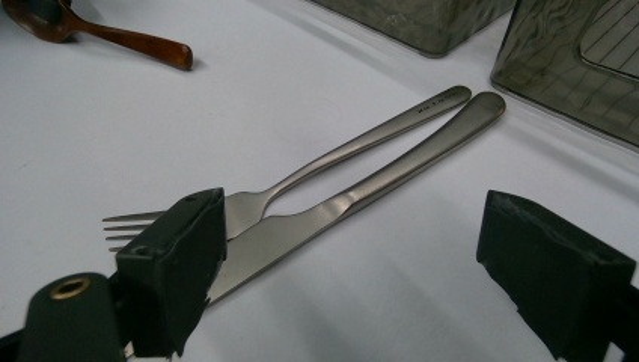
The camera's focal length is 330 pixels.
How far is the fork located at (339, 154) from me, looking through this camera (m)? 0.167 m
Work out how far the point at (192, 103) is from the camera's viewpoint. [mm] 206 mm
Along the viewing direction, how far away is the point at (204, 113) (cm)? 19.9 cm
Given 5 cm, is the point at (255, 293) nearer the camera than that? No
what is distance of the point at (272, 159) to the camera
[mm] 171 mm
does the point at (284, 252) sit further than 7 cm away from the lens Yes
